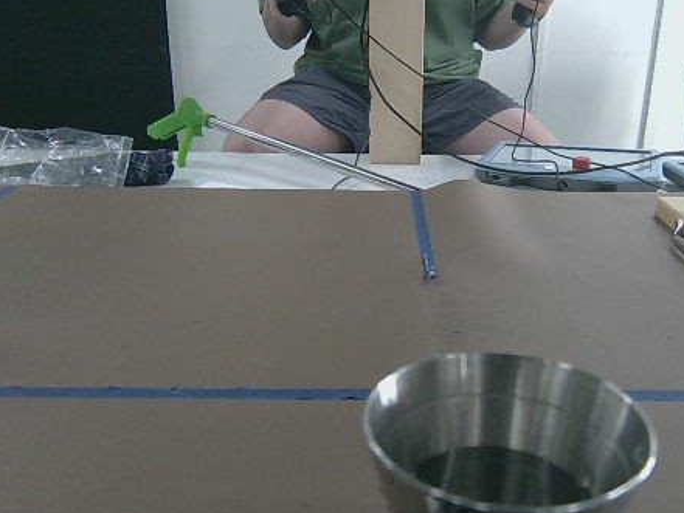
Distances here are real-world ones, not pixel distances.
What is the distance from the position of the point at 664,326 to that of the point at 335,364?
20.0cm

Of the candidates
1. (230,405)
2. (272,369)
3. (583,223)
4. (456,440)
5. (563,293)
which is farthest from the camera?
(583,223)

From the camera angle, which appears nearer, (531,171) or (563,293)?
(563,293)

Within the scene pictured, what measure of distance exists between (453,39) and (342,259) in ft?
4.177

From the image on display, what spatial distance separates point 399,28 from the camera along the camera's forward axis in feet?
4.113

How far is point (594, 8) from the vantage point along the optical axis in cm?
247.6

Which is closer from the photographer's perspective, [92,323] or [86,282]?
[92,323]

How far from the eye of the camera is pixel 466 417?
0.449 feet

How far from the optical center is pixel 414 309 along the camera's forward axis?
1.470 feet

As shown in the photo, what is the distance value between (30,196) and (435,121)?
1026mm

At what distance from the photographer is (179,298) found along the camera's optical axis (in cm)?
47.4

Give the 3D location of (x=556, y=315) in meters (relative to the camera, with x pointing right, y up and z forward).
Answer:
(0.132, -0.036, 0.436)

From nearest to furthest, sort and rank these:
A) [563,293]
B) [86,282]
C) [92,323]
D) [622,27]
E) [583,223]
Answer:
1. [92,323]
2. [563,293]
3. [86,282]
4. [583,223]
5. [622,27]

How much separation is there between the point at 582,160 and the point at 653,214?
49.5 cm

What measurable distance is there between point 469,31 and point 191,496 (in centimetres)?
156.7

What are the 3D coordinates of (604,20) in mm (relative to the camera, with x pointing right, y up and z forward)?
(912, 821, 2488)

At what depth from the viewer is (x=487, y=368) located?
13.6cm

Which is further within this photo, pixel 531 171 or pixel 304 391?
pixel 531 171

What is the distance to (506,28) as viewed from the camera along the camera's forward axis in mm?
1635

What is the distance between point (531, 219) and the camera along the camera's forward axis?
2.067 ft

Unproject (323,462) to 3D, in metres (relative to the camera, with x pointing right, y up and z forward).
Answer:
(-0.008, -0.086, 0.300)

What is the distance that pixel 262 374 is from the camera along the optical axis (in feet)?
1.228

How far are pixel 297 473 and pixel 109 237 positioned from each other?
36.0 centimetres
